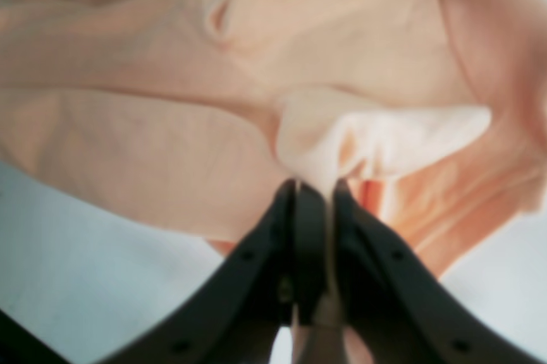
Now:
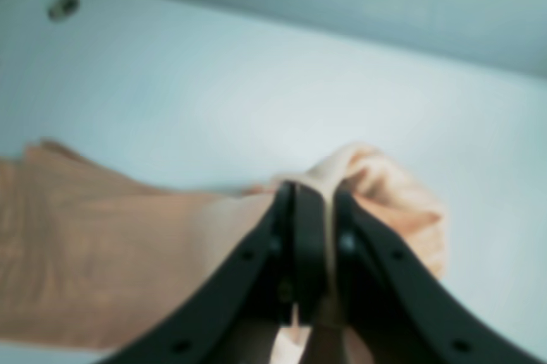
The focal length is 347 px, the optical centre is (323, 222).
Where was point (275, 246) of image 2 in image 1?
on the gripper
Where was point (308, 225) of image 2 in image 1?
on the gripper
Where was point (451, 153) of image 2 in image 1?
out of view
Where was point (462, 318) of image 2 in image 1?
on the gripper
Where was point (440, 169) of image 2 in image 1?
out of view
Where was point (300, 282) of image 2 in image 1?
on the gripper
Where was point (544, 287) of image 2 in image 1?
out of view
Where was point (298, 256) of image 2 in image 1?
on the gripper
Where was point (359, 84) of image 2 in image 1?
out of view
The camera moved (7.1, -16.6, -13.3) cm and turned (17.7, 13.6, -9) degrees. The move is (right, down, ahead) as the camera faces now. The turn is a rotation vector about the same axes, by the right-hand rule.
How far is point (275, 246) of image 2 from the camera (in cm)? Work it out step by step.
Match in image 1: it moves with the camera, so can't triangulate
Depth ≈ 8.8 cm
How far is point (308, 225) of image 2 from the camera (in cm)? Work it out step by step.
Match in image 1: it moves with the camera, so can't triangulate
Depth ≈ 9.6 cm
